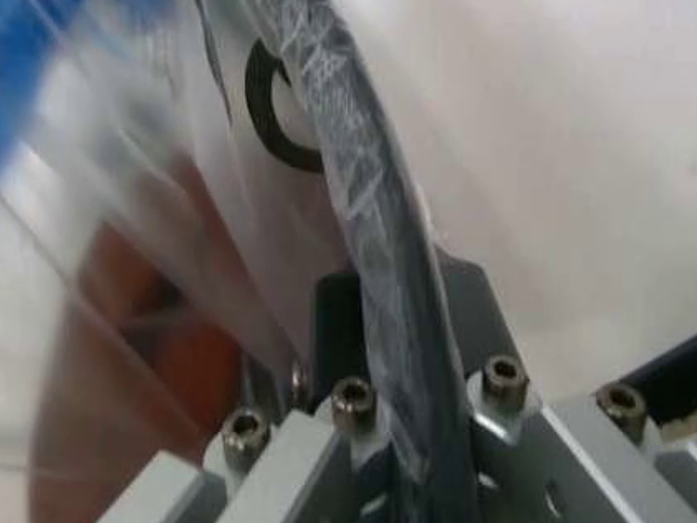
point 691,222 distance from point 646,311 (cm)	6.6
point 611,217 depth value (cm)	44.9
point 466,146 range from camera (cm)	45.5
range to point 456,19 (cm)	42.8
